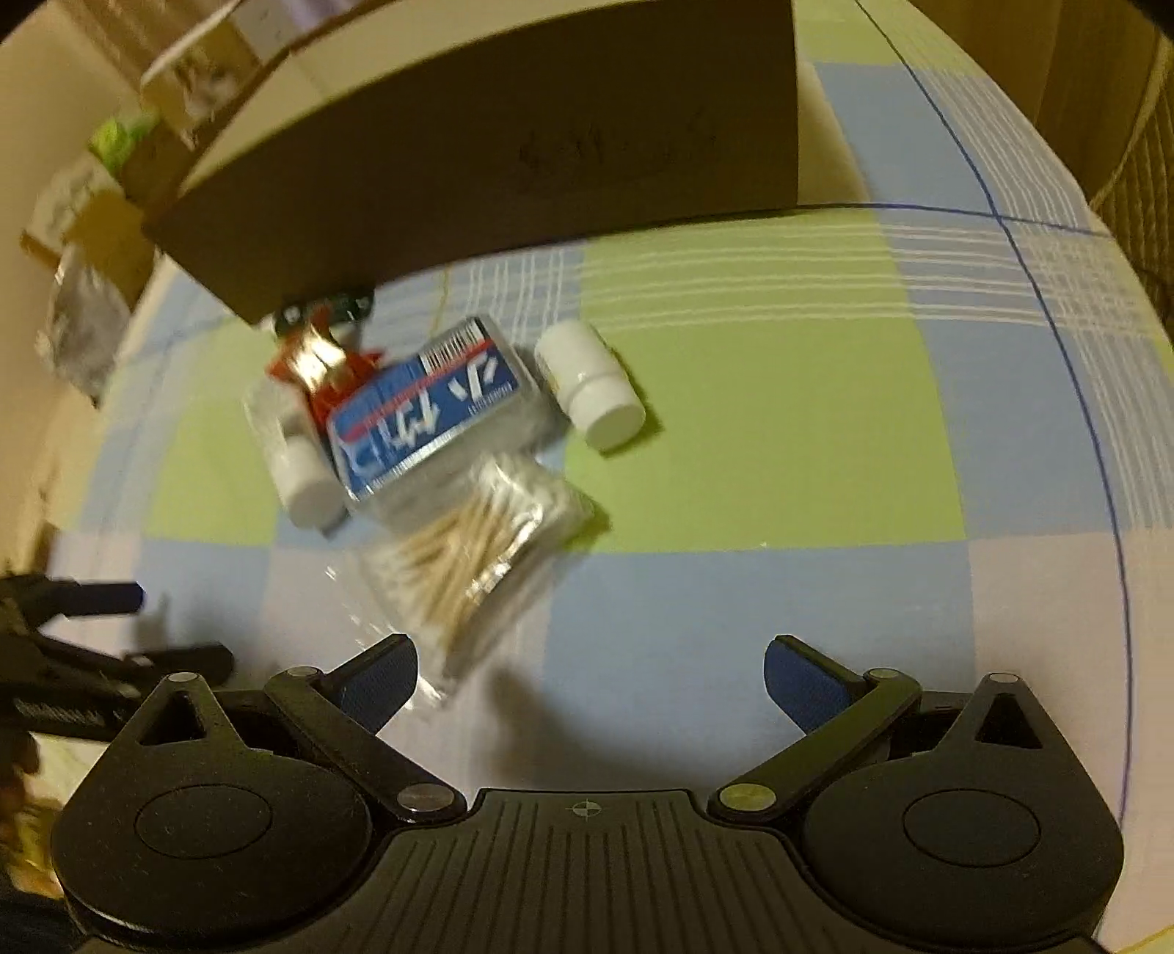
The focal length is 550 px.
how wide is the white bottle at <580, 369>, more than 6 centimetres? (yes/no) no
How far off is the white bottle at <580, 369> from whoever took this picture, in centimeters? around 19.1 centimetres
